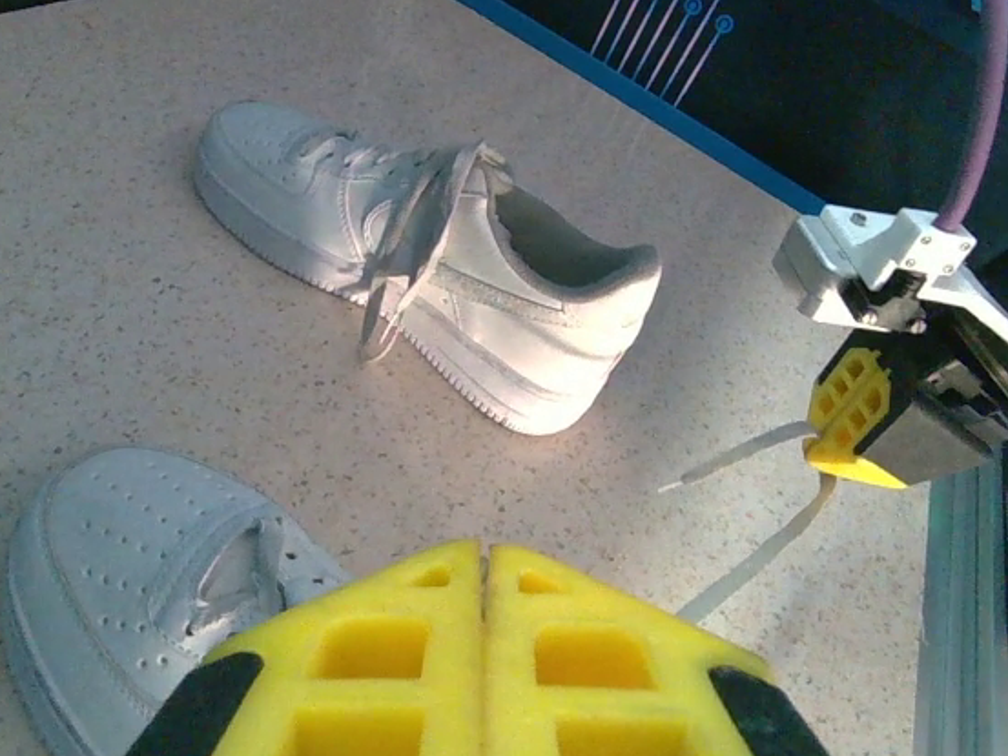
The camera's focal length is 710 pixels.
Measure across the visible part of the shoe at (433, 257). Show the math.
Real size ≈ 26.8 cm
Edges: (209, 121), (613, 366)
Size in the image = sqrt((613 - 209)^2 + (366 - 121)^2) = 472 px
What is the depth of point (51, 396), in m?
0.318
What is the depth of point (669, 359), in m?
0.477
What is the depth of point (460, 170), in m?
0.336
